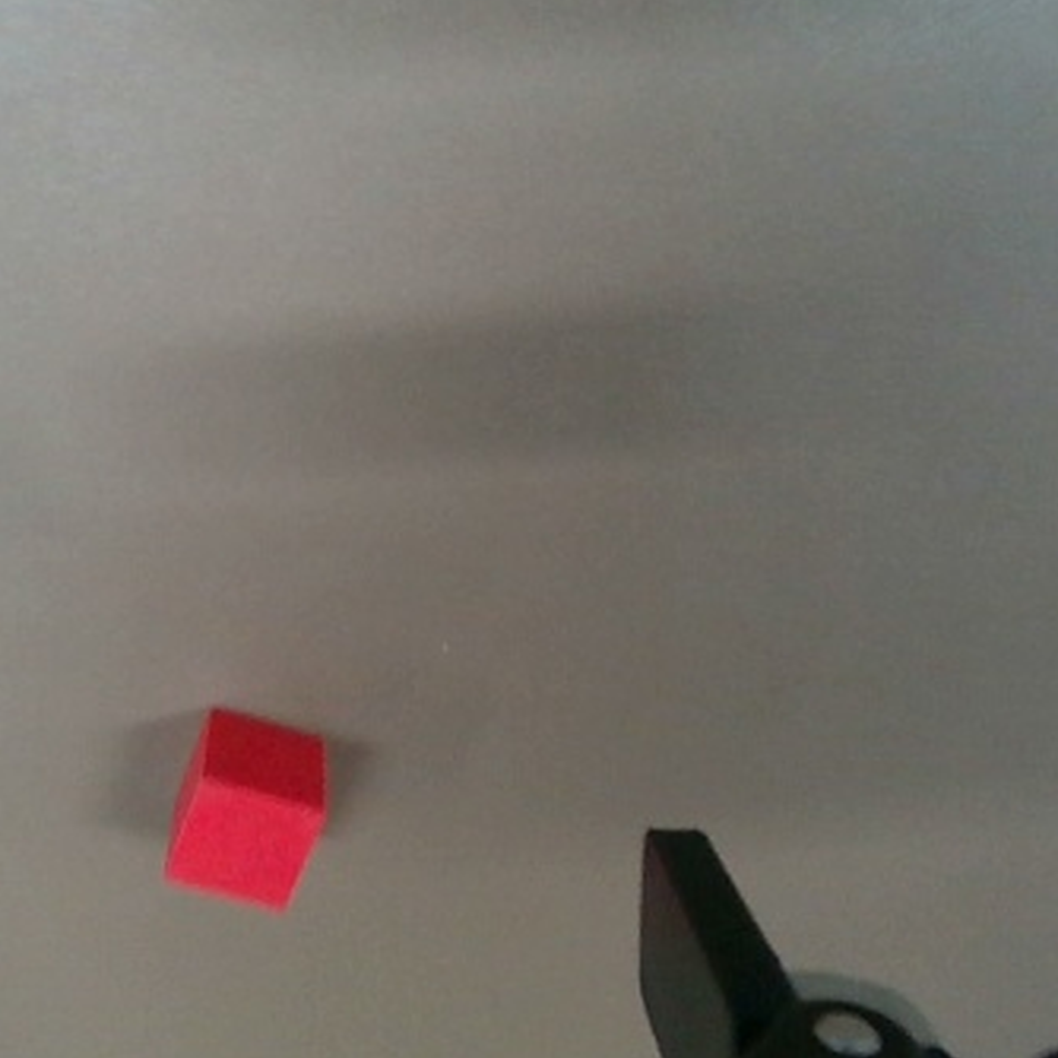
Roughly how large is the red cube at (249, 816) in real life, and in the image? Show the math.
True span ≈ 4.6 cm
Endpoints: (227, 894), (276, 724)
Span in the image = √((276 − 227)² + (894 − 724)²) = 177 px
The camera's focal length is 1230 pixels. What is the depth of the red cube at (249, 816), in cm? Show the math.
Depth = focal length × true span ÷ span in the image = 1230 × 4.6 ÷ 177 = 32.0 cm
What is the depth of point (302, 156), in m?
0.29
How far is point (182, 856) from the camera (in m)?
0.33
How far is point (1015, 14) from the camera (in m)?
0.28
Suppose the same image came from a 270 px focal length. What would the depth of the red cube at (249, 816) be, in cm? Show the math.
Depth = focal length × true span ÷ span in the image = 270 × 4.6 ÷ 177 = 7.0 cm
